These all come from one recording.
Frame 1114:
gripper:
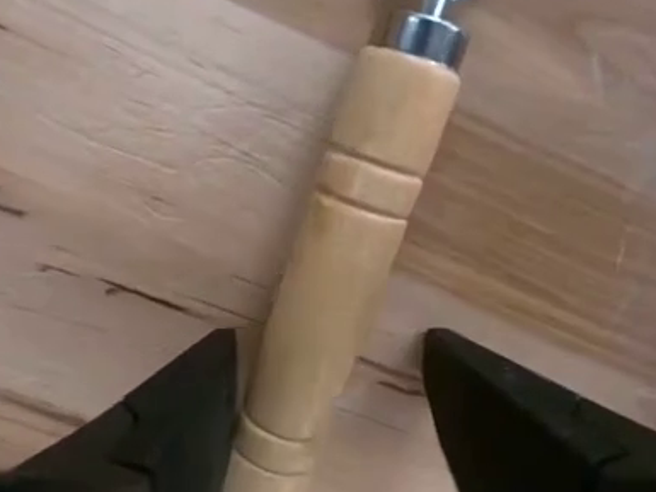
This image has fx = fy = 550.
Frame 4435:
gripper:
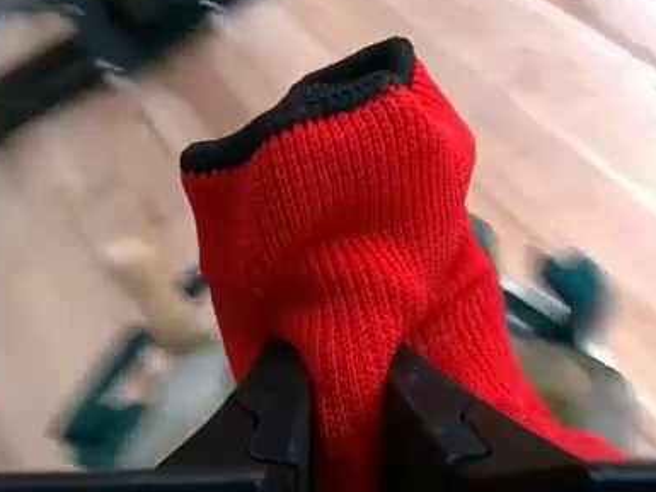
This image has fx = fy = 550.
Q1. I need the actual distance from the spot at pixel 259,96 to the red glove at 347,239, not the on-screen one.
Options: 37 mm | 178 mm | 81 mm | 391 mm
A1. 391 mm

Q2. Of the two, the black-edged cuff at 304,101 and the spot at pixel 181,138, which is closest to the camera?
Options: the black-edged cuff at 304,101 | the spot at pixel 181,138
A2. the black-edged cuff at 304,101

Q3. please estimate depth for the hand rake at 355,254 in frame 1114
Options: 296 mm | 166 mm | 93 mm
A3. 93 mm

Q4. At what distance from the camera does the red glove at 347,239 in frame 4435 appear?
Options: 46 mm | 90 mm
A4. 90 mm

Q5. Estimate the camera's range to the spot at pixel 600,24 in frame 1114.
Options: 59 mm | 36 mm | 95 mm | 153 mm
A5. 95 mm

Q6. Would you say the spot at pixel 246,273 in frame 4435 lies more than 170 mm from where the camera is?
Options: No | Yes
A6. No

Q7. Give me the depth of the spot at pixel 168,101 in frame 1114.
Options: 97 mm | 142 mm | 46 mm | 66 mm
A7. 97 mm

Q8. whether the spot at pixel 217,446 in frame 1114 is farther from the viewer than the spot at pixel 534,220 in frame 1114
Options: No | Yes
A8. No

